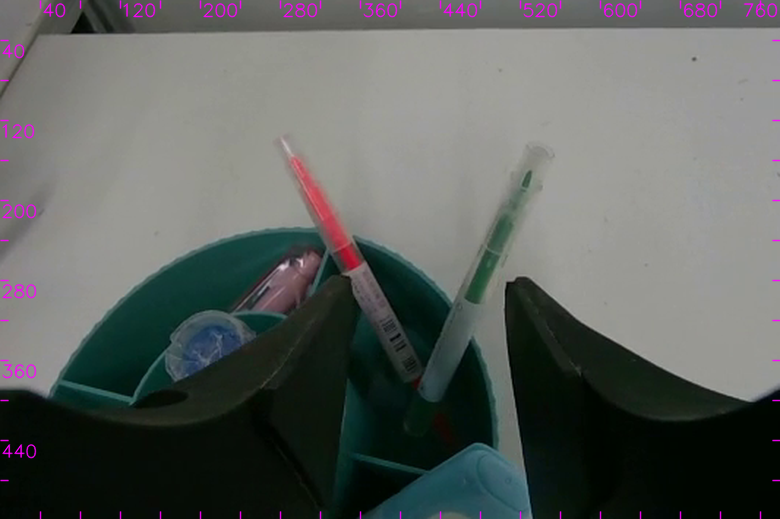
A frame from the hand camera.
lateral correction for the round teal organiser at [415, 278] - 0.006 metres left
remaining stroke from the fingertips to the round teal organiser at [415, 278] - 0.035 metres
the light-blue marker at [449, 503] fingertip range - 0.055 metres
